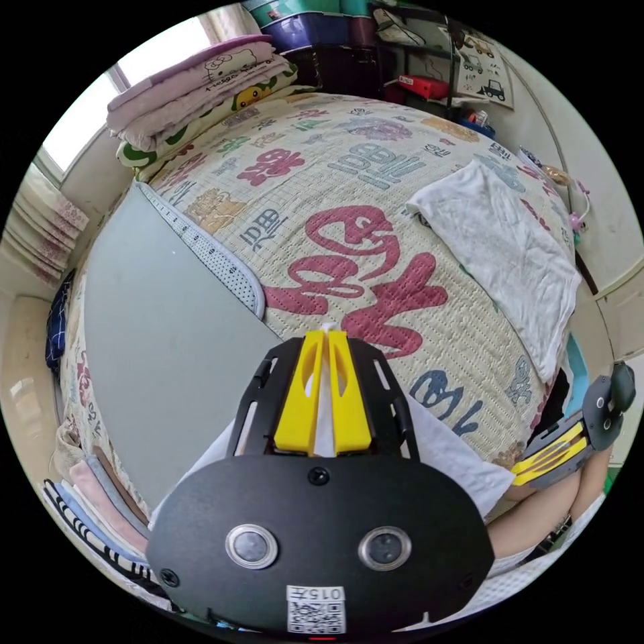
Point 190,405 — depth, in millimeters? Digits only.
329

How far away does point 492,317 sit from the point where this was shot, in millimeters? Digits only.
318

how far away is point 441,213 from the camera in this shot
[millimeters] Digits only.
349

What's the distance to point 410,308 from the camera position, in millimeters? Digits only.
358

